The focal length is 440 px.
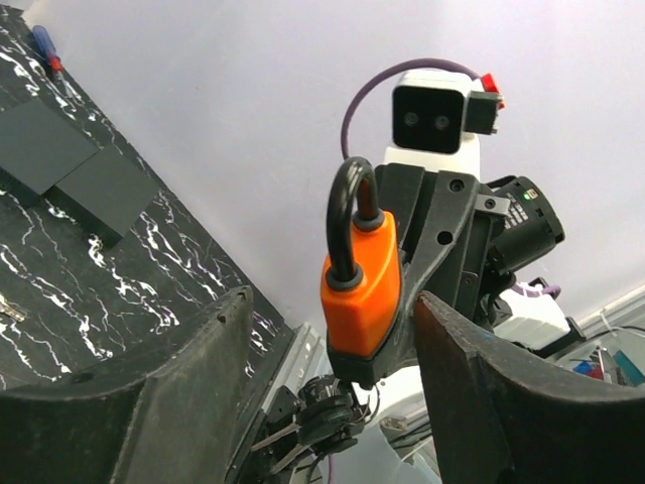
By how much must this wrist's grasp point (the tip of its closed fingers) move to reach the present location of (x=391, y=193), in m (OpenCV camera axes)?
(0.034, -0.045, 0.085)

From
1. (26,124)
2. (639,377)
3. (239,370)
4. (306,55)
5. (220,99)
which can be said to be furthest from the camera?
(639,377)

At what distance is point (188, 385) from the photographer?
0.09 m

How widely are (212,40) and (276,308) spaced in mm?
475

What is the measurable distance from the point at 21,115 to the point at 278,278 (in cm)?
46.0

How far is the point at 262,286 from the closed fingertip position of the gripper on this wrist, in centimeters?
68.1

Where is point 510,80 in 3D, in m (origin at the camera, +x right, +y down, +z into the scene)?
(0.277, -0.238, 0.630)

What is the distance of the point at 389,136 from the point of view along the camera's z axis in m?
0.70

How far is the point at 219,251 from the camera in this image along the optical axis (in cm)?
77.9

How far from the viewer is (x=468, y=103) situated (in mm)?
240

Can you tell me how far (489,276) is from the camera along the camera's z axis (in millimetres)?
335

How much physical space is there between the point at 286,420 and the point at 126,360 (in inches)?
21.06

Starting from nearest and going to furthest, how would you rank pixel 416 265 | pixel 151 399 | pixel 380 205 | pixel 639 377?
pixel 151 399, pixel 416 265, pixel 380 205, pixel 639 377

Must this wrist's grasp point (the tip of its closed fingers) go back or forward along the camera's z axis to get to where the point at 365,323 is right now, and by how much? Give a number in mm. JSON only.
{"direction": "back", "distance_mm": 23}

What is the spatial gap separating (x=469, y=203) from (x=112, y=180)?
55.2 cm

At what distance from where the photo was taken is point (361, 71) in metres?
0.68

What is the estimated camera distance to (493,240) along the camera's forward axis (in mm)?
296

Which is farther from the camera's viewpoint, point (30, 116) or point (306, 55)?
point (306, 55)

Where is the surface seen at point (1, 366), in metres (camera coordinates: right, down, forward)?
(-0.285, 0.111, 0.392)

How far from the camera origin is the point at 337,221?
111mm

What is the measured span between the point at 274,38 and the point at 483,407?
71.7 cm

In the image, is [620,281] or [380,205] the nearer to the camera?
[380,205]

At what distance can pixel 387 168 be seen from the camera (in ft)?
0.79

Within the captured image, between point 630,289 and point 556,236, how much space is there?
1.820ft

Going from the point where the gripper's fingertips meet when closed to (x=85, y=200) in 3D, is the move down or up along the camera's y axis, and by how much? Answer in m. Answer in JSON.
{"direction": "up", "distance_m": 0.072}

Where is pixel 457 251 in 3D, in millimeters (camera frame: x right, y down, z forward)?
(71, 5, 228)

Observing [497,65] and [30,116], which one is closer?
[30,116]
